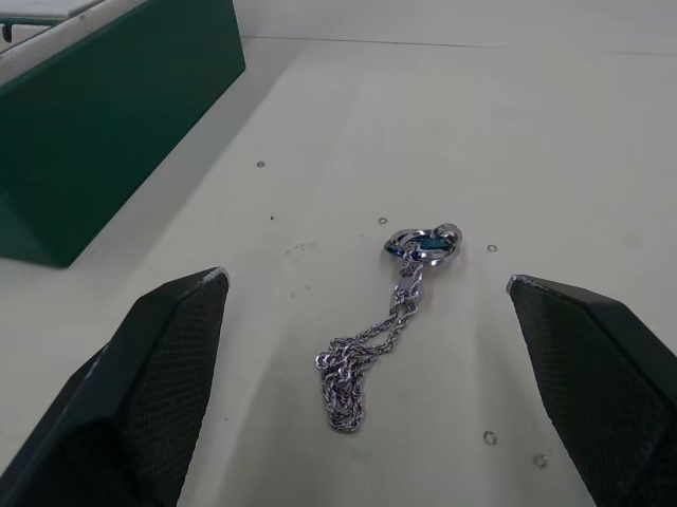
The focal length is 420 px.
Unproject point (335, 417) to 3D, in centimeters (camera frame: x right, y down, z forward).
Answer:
(-0.1, 4.1, 10.5)

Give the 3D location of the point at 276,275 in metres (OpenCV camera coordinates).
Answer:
(-0.021, 0.007, 0.139)

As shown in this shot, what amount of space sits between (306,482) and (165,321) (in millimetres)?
54

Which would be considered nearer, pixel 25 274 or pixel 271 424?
pixel 271 424

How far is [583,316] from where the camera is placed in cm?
7.3

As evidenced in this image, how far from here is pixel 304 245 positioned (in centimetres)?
14.8

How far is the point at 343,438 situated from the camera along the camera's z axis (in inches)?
4.01

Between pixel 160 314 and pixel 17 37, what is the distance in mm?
153

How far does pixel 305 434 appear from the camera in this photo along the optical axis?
0.338 ft

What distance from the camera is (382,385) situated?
0.11 meters

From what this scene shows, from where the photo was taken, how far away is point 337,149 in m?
0.19

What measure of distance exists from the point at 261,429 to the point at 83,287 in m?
0.08

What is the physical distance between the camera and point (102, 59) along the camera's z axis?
149mm

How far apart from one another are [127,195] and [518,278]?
0.504ft

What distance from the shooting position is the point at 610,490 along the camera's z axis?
0.218 ft

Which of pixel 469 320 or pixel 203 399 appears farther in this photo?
pixel 469 320

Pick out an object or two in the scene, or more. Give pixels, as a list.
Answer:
- chain [385, 323]
- table [593, 138]

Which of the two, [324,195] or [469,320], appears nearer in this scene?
[469,320]
